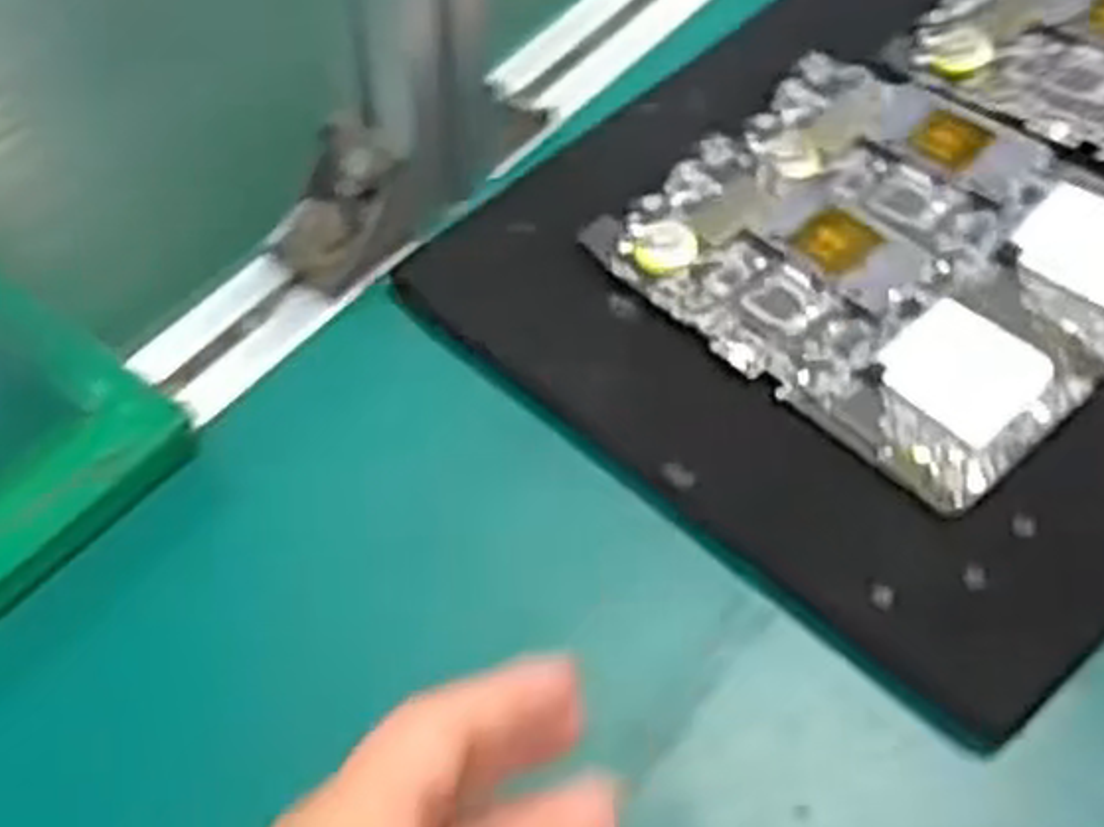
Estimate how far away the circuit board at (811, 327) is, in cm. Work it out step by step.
Endpoints: (678, 163), (1056, 428)
Real size: about 14.9 cm
Apparent size = sqrt((1056 - 678)^2 + (428 - 163)^2) = 462 px
Focal length: about 1480 px
Depth = focal length * real size / apparent size = 1480 * 14.9 / 462 = 47.7 cm
